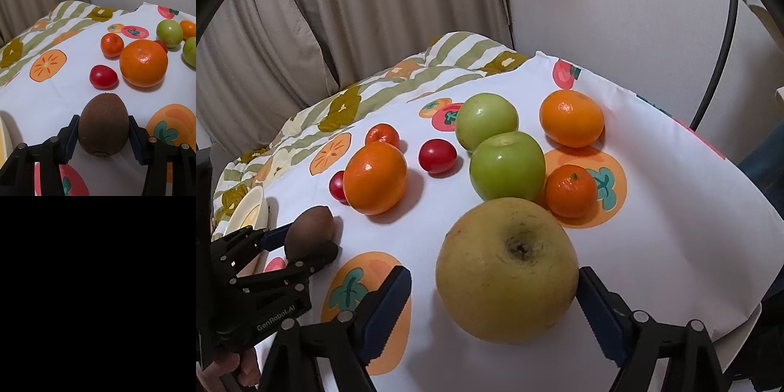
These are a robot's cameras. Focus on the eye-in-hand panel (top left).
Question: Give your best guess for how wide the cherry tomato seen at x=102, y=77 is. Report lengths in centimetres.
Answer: approximately 3.6 centimetres

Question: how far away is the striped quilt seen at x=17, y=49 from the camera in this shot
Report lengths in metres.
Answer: approximately 0.561 metres

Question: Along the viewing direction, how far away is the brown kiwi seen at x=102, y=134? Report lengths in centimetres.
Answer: approximately 8.4 centimetres

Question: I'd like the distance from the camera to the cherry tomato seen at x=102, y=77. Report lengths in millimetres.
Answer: approximately 137 millimetres

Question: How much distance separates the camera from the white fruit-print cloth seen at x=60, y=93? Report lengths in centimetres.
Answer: approximately 15.5 centimetres

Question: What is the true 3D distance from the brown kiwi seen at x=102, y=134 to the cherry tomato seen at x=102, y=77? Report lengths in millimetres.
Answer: approximately 73 millimetres

